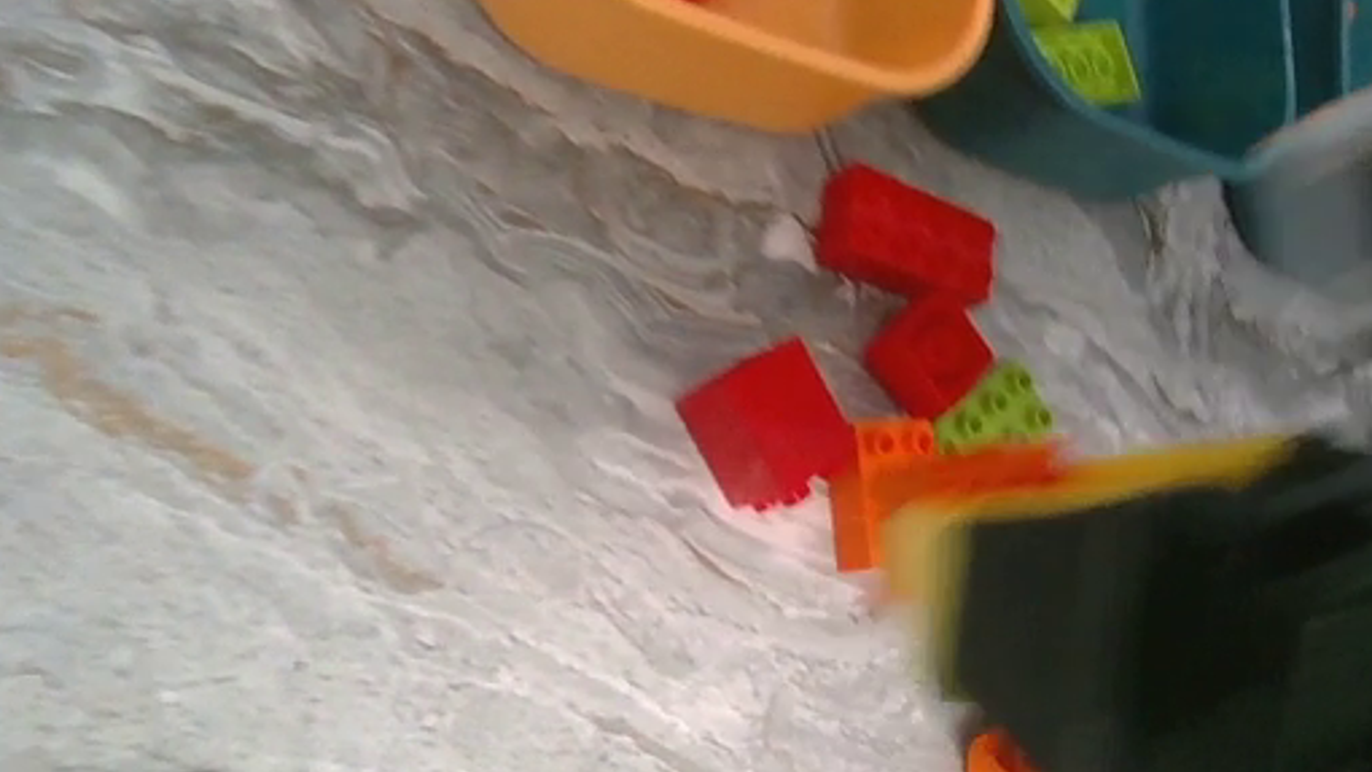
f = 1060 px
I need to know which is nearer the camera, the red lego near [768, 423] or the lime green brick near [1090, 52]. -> red lego
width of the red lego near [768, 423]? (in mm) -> 42
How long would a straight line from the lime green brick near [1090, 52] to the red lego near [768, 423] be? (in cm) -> 24.1
